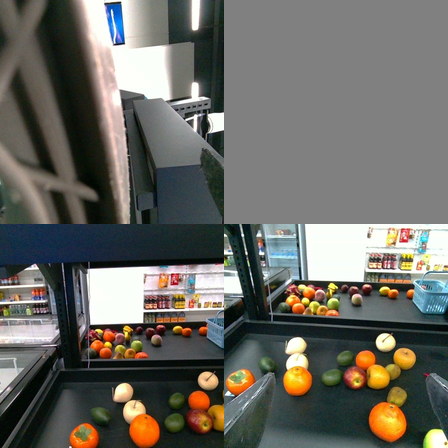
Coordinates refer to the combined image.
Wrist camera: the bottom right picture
Input: Alignment to the big orange @ column 388, row 421, two components please: lateral and vertical. Report lengths in millimeters.
Output: 131 right, then 357 down
Input: How deep is the big orange @ column 388, row 421 relative to the fingertips, in the gripper's pointing direction (millimeters)? Digits only.
Output: 231
